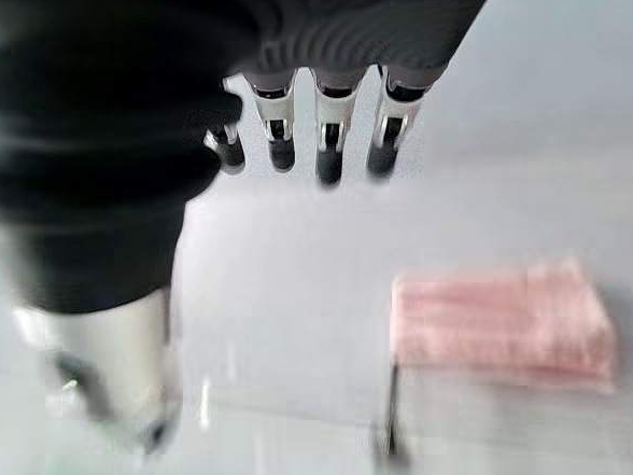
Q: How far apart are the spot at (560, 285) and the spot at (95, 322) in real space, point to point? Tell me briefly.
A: The distance is about 75.0 cm.
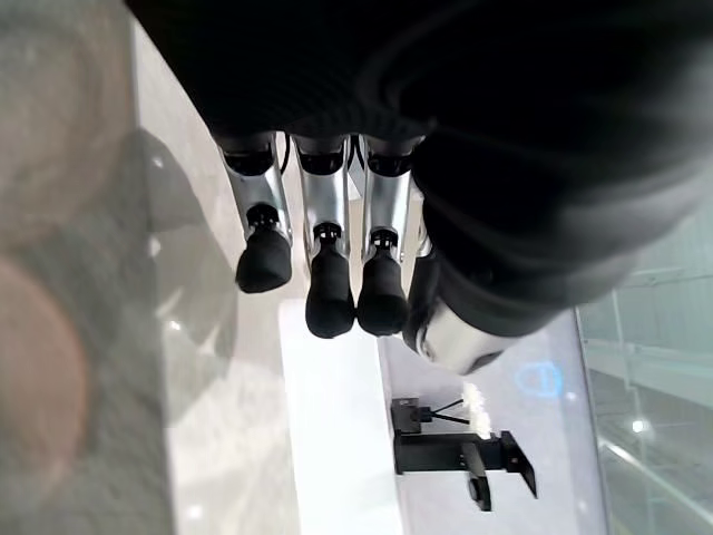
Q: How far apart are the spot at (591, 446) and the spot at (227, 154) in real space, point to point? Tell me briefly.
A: The distance is about 69.1 cm.
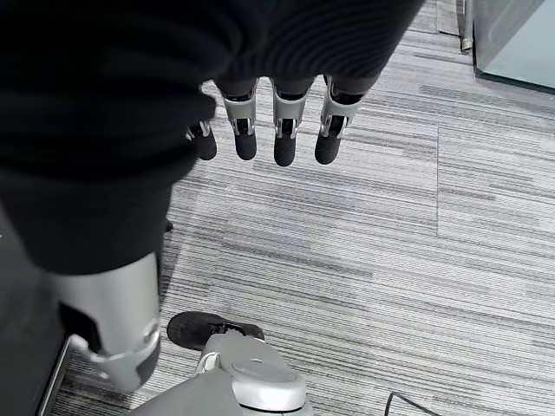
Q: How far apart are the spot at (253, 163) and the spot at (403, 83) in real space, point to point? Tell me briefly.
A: The distance is about 46.6 cm.
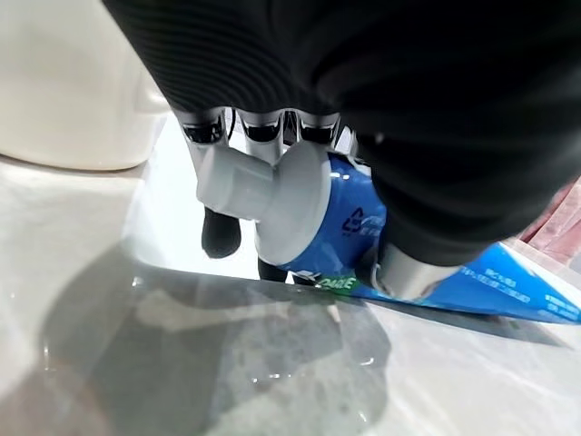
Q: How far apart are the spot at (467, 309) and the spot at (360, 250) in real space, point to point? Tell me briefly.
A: The distance is about 11.6 cm.
